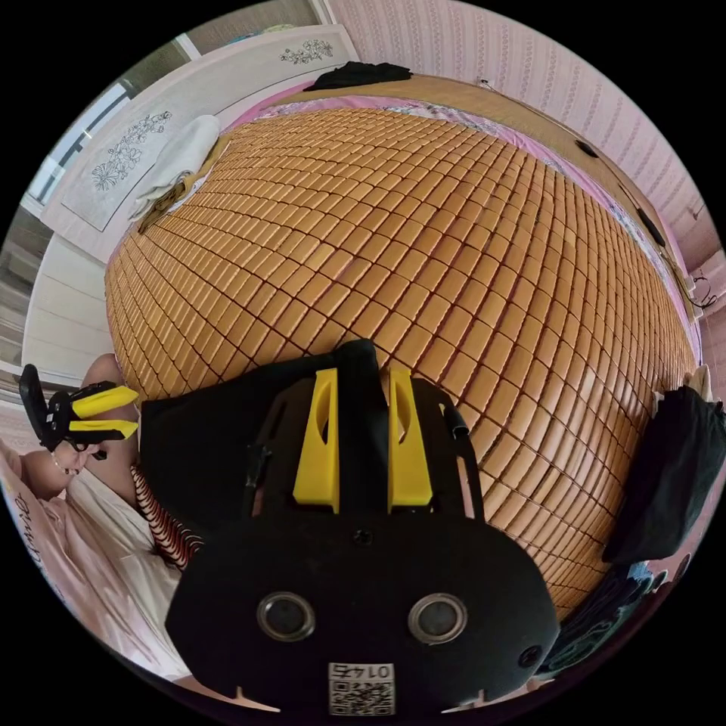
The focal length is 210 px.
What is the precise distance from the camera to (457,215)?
22.7 centimetres

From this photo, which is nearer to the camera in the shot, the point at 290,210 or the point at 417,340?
the point at 417,340

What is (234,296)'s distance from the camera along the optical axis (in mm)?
245

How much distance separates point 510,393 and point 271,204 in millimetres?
431

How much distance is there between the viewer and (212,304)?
0.248 metres

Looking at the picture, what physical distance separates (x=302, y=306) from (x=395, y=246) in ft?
0.432

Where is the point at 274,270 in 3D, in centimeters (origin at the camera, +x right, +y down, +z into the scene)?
(-11.7, -13.0, 24.4)

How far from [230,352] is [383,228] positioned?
0.249 meters

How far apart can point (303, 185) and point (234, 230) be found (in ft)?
0.451

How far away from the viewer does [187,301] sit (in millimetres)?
258

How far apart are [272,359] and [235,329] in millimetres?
73

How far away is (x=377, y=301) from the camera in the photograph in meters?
0.220

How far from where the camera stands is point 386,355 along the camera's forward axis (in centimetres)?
20.8

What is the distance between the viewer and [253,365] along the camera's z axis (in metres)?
0.226

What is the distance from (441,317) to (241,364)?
23.1cm

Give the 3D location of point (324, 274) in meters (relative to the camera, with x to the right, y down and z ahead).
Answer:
(-0.047, -0.114, 0.233)

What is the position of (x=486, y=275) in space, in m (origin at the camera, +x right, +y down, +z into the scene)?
(0.142, -0.111, 0.209)

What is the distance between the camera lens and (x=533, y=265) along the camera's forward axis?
0.660 feet

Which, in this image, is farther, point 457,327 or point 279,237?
point 279,237

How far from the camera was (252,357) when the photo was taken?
22.8 cm

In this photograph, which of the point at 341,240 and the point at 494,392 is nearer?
the point at 494,392
